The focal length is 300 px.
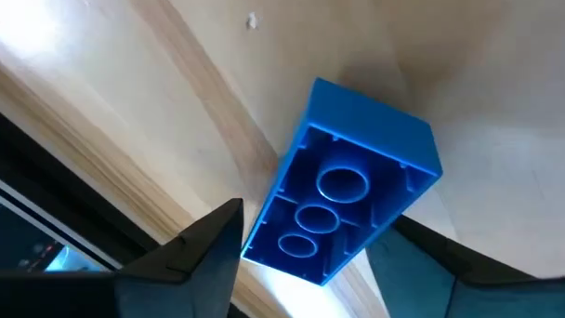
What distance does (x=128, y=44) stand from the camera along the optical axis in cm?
8.0

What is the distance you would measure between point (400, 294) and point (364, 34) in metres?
0.07

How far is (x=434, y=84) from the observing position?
0.07 meters

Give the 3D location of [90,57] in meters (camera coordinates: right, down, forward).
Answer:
(-0.055, -0.029, 0.085)

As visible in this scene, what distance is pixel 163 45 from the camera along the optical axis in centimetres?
7.8

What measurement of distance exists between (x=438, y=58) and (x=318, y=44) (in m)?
0.03

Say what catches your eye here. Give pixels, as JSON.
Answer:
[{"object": "blue block", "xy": [353, 205]}]

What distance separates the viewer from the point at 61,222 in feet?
0.41

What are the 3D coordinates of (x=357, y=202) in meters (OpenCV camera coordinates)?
(0.020, 0.011, 0.079)

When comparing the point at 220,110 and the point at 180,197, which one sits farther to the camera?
the point at 180,197

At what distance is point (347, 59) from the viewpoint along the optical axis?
0.07 m

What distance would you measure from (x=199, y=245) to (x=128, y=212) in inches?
3.38

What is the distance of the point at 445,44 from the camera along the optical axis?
0.208 ft

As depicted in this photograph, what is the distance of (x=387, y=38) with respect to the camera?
0.07m

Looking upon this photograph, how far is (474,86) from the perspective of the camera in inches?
2.67

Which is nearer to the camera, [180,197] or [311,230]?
[311,230]

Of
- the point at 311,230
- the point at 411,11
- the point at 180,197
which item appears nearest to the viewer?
the point at 411,11

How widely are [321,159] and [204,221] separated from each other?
38mm
